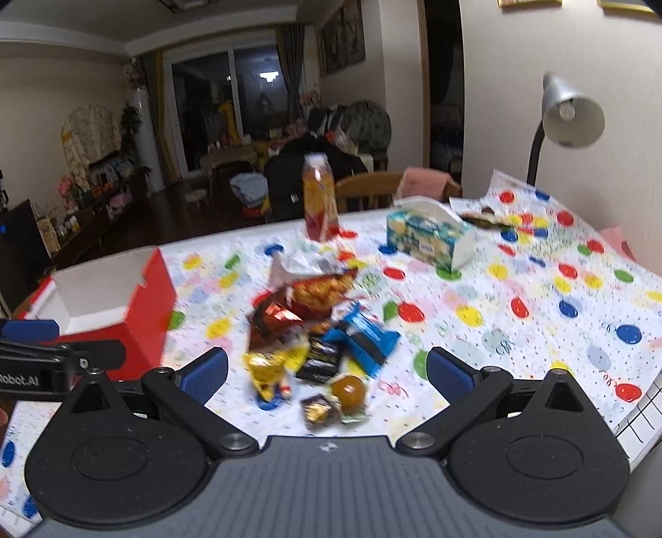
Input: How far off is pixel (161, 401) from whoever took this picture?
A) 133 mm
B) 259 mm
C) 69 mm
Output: C
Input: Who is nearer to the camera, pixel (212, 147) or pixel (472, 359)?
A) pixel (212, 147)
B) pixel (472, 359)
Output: B
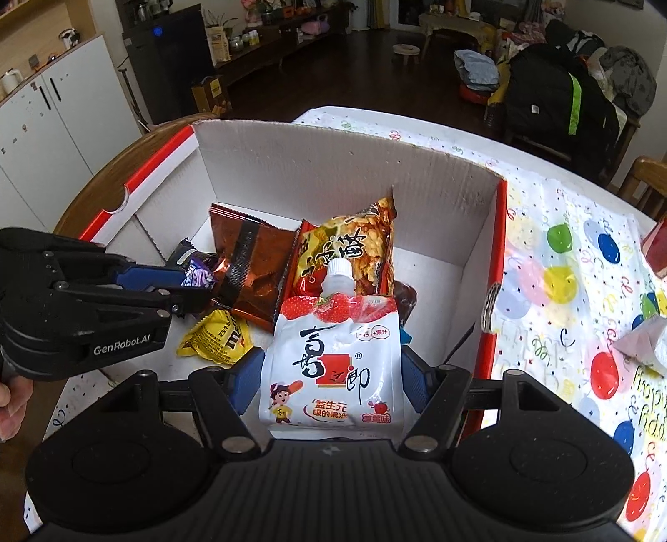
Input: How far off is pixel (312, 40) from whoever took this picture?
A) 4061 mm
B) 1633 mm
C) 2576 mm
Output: C
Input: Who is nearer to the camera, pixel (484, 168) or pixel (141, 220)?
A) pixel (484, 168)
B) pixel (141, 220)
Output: A
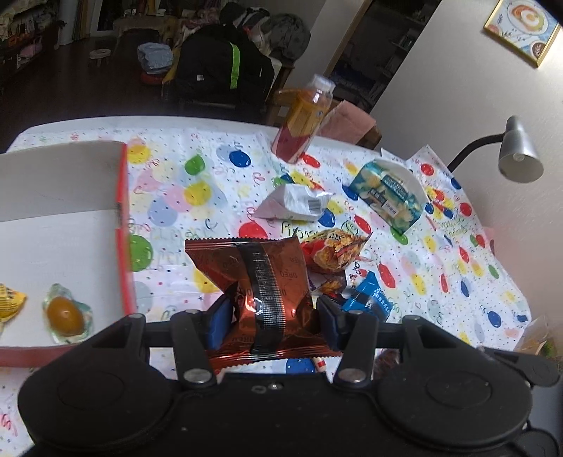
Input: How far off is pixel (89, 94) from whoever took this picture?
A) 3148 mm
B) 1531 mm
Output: B
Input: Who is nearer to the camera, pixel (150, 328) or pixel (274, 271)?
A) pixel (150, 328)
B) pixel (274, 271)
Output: A
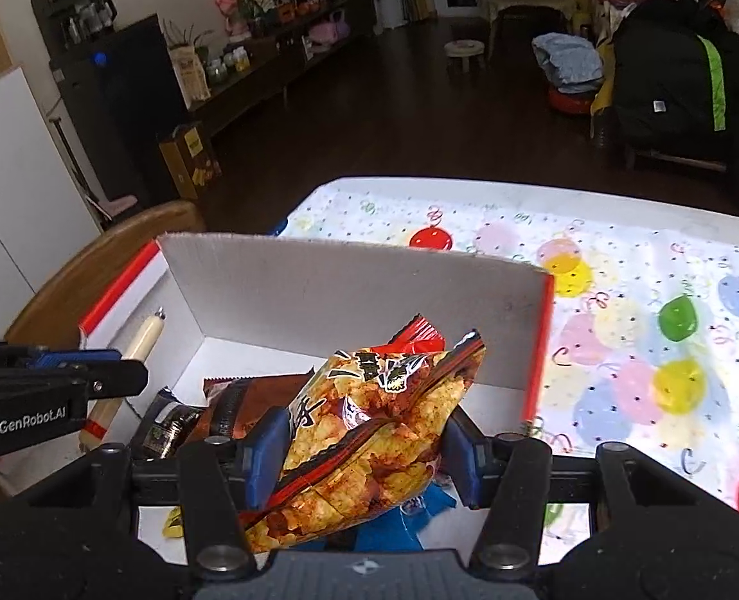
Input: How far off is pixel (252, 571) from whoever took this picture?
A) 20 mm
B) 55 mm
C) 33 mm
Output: B
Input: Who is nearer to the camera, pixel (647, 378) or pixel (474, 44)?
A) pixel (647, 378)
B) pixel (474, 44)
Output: A
